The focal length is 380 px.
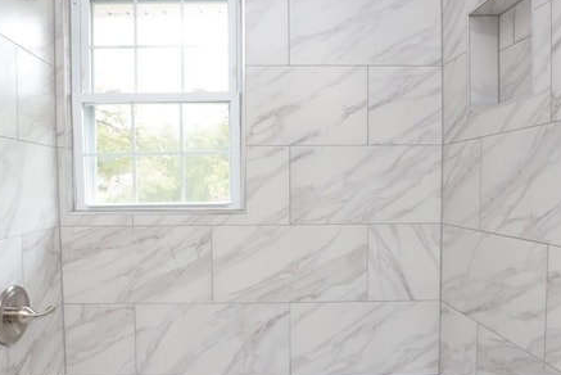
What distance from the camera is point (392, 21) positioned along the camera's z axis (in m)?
1.66

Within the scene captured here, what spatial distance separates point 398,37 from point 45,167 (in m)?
1.58

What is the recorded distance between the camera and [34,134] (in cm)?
137

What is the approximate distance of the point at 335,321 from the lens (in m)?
1.67

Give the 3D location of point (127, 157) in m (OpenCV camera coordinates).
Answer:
(-0.71, -0.14, 1.67)

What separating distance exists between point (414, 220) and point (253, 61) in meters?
0.98

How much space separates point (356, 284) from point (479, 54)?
3.37 feet

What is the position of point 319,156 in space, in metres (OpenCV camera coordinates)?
(0.16, -0.14, 1.64)

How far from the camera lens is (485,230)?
4.55 ft

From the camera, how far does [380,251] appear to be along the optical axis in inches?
66.1

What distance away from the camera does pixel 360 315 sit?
5.51 ft

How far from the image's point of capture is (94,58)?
5.50ft

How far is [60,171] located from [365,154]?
132 centimetres

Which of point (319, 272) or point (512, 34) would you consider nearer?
point (512, 34)

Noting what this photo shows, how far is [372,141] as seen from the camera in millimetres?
1663

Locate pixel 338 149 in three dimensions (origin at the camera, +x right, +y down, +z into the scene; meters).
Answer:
(0.24, -0.16, 1.65)

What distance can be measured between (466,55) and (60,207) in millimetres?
1755

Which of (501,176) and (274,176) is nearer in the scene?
(501,176)

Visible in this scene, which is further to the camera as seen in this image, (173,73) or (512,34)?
(173,73)

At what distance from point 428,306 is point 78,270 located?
1527 mm

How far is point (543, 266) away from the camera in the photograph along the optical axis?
1.11 m
